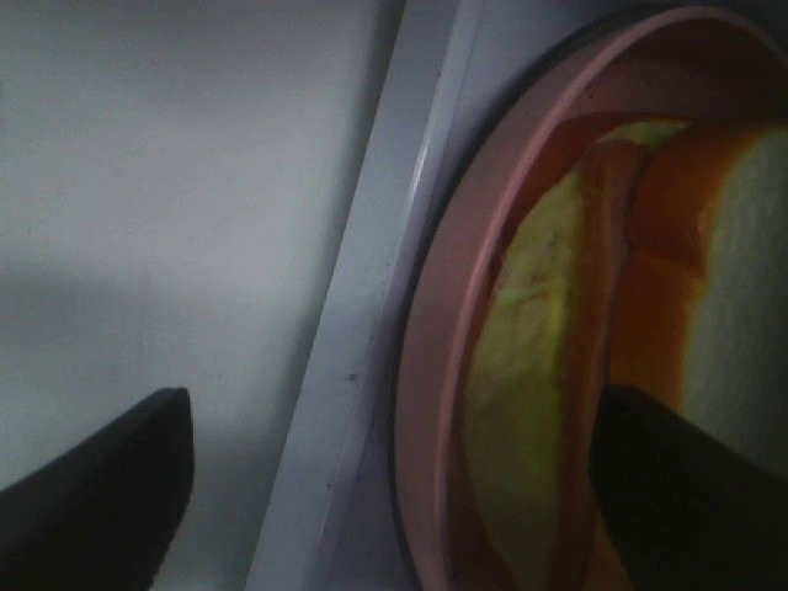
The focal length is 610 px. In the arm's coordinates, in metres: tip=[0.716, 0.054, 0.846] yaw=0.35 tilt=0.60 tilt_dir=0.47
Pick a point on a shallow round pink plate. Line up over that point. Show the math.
Shallow round pink plate: pixel (696, 62)
Where the gripper would land: (222, 297)
Error right in the image: about 0.138 m
Error up in the image: about 0.073 m
Image right, in the arm's axes = (cos(yaw), sin(yaw)) = (cos(0.35), sin(0.35)) = (0.939, 0.343)
Image up, in the arm's axes = (-sin(yaw), cos(yaw)) = (-0.343, 0.939)
Move = error right * image right + error up * image up = 0.138 * (0.939, 0.343) + 0.073 * (-0.343, 0.939) = (0.105, 0.116) m
Target = tip + move = (0.716, 0.054) + (0.105, 0.116) = (0.821, 0.170) m
Length of the move = sqrt(0.105^2 + 0.116^2) = 0.156 m
Lined up before the move (within 0.02 m)? 0.156 >= 0.02, so no
